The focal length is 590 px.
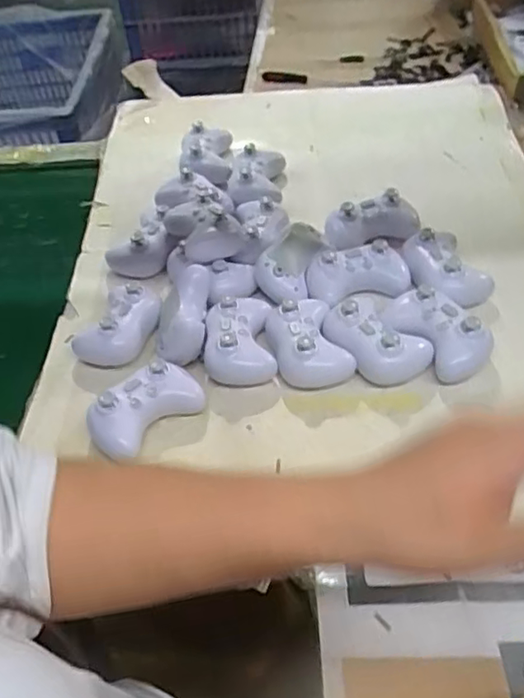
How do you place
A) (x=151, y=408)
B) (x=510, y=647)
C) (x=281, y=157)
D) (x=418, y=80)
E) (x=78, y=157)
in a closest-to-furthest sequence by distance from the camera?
(x=510, y=647) < (x=151, y=408) < (x=281, y=157) < (x=78, y=157) < (x=418, y=80)

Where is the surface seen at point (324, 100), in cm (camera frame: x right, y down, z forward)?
(10.7, -42.9, 107.3)

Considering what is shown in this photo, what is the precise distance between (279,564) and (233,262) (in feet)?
1.640

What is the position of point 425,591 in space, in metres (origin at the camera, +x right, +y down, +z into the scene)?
(0.126, 0.188, 0.455)

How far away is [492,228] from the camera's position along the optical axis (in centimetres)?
76.5

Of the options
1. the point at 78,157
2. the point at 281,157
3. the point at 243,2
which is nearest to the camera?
the point at 281,157

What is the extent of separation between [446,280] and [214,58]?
182.3 centimetres

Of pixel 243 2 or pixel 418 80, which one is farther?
pixel 243 2

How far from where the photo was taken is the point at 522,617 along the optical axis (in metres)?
0.440

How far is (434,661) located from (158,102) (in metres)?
0.970

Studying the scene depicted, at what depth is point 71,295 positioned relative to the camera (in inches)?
29.13

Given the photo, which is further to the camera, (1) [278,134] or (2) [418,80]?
(2) [418,80]

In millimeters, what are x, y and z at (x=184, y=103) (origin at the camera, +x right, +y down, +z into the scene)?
(-137, -427, 1068)

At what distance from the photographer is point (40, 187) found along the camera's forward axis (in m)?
0.944

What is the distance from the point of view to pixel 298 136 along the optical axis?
0.979 m

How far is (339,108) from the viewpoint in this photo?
1.043 metres

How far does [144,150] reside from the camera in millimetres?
1021

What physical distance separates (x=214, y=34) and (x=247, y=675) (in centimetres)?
193.4

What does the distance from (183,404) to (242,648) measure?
0.574m

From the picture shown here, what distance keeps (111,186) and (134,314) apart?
37.7cm

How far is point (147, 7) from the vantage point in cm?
197.2

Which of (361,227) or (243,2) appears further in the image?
(243,2)

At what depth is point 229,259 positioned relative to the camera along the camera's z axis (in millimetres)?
701
